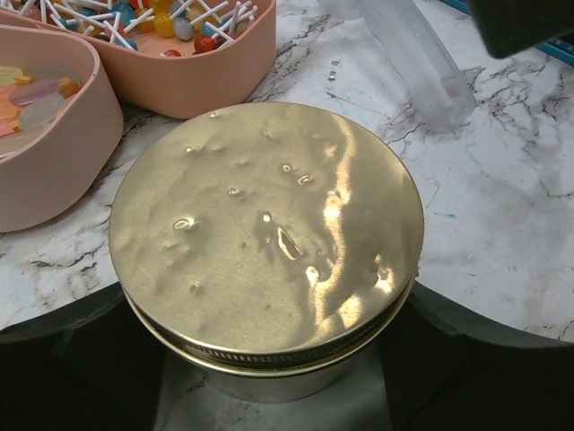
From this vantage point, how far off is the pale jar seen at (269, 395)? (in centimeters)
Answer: Roughly 11.1cm.
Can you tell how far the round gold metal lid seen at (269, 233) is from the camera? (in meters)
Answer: That's 0.084m.
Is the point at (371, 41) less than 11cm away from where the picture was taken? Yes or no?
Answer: No.
